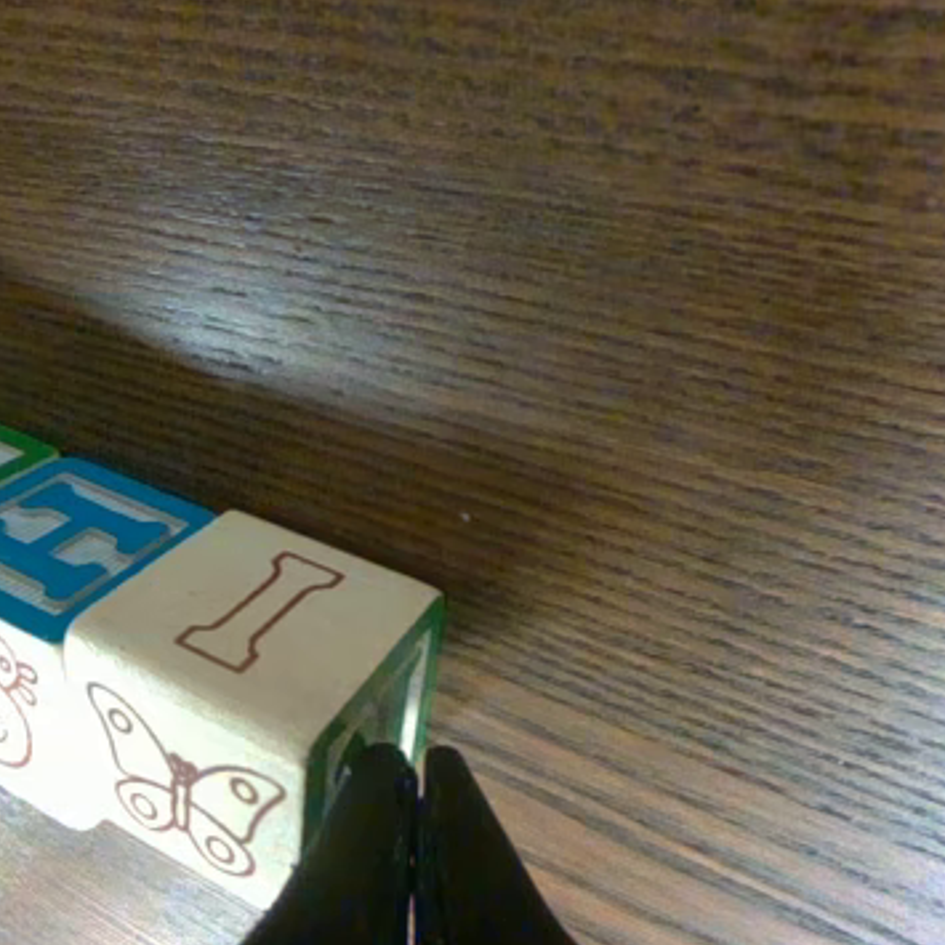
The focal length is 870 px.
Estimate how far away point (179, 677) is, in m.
0.09
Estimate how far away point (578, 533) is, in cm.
9.1
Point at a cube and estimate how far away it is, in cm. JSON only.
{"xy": [251, 656], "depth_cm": 8.8}
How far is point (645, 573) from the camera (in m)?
0.09
